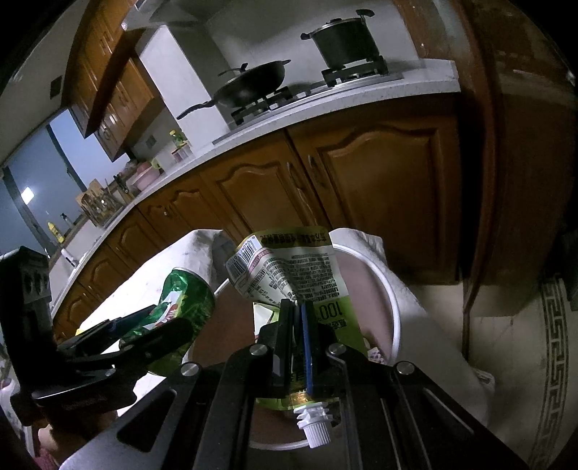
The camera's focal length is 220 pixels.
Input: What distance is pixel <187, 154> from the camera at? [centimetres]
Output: ~124.6 centimeters
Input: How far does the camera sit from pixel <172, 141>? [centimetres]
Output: ~144.2 centimeters
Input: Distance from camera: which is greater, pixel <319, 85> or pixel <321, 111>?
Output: Pixel <319, 85>
